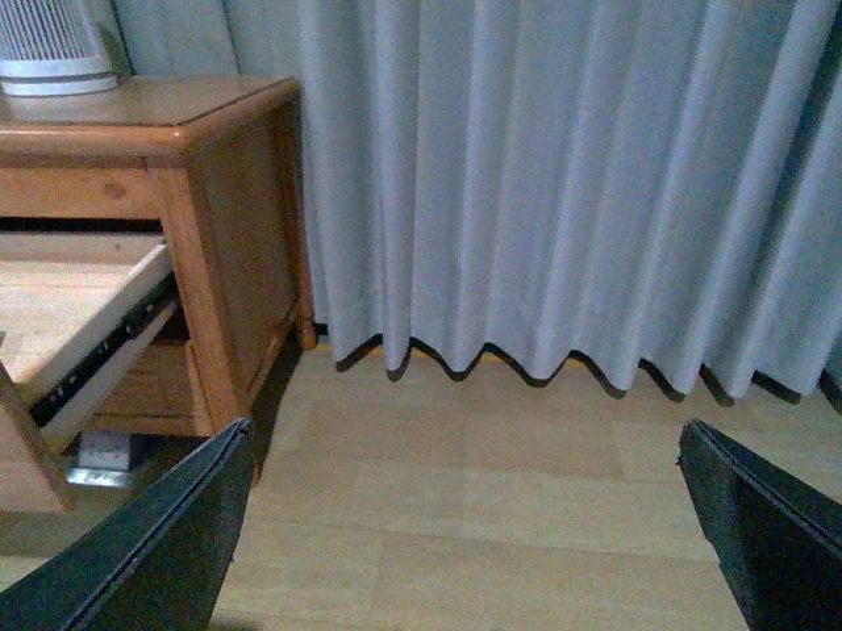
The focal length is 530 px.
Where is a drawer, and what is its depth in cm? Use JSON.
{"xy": [80, 189], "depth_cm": 49.3}
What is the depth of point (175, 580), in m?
0.075
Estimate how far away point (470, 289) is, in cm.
87.1
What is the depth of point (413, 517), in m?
0.727
